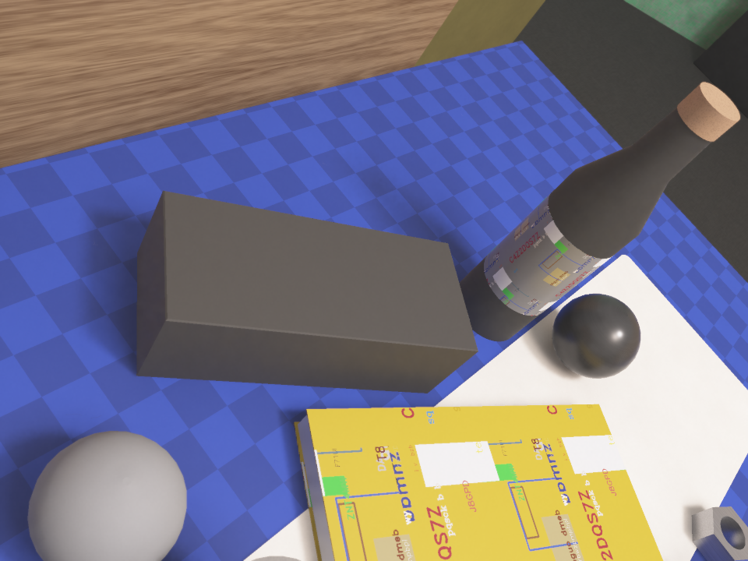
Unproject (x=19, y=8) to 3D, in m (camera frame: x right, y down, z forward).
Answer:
(-0.238, -0.183, 0.477)

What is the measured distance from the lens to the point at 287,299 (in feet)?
1.296

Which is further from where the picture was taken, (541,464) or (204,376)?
(541,464)

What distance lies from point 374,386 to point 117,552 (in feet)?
0.677

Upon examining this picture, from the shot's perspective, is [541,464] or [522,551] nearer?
[522,551]

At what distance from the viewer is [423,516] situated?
0.410 m

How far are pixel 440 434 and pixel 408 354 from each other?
0.059 m

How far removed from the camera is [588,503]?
476 millimetres

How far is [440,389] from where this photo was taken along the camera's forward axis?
0.497 meters

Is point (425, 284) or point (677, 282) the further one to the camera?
point (677, 282)

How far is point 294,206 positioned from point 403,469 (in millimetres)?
213

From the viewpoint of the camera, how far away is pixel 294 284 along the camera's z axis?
1.323ft

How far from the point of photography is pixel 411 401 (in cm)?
47.9

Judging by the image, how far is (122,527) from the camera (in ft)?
0.954

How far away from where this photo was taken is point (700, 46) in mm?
3172

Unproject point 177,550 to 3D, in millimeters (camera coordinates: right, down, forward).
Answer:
(-98, 135, 356)

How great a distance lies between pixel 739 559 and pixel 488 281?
27.0 cm
